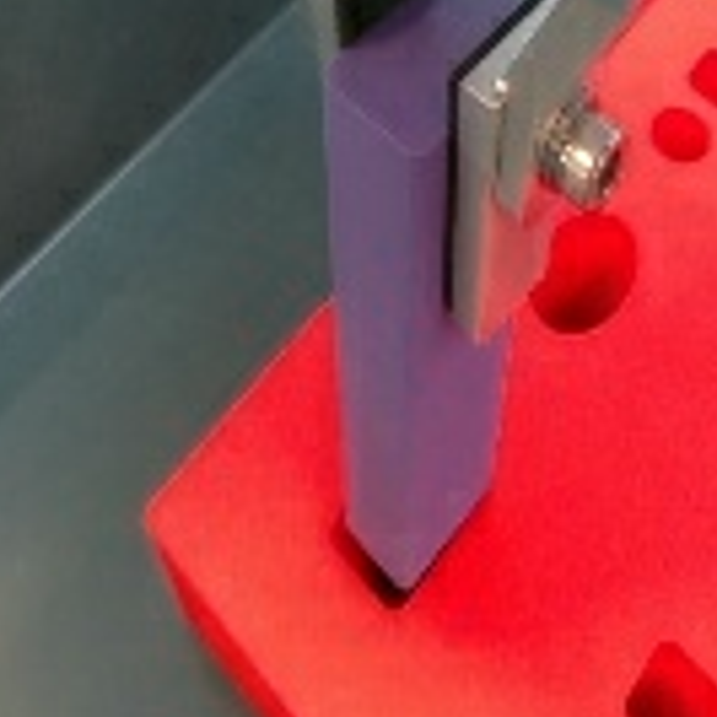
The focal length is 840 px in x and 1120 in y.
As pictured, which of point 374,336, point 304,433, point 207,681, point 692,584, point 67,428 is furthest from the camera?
point 67,428

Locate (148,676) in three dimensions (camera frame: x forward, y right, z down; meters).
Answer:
(0.239, -0.060, 0.068)

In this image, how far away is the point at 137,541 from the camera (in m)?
0.258

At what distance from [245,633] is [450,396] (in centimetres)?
6.7

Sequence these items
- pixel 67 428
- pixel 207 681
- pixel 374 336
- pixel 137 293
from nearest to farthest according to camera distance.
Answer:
pixel 374 336, pixel 207 681, pixel 67 428, pixel 137 293

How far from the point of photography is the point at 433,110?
122mm

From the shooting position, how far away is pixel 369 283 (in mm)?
143

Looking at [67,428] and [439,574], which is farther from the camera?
[67,428]

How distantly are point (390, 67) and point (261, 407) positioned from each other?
0.350ft

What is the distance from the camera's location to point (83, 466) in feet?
0.885

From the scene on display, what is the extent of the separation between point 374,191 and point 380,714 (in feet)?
0.312

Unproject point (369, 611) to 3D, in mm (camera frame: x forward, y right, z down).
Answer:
(194, 3, 44)

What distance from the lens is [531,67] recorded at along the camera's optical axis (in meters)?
0.108

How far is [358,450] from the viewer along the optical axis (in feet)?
0.583

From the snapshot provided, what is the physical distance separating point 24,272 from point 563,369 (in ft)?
0.639

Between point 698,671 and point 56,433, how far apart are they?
20.0 centimetres

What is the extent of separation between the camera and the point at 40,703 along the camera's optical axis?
237 millimetres

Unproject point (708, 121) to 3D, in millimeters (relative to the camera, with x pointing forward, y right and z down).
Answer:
(256, 108, -55)

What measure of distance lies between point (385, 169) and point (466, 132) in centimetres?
1.3

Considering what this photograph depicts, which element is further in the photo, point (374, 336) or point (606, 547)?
point (606, 547)

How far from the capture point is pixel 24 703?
23.7 cm

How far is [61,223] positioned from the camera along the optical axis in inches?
12.34
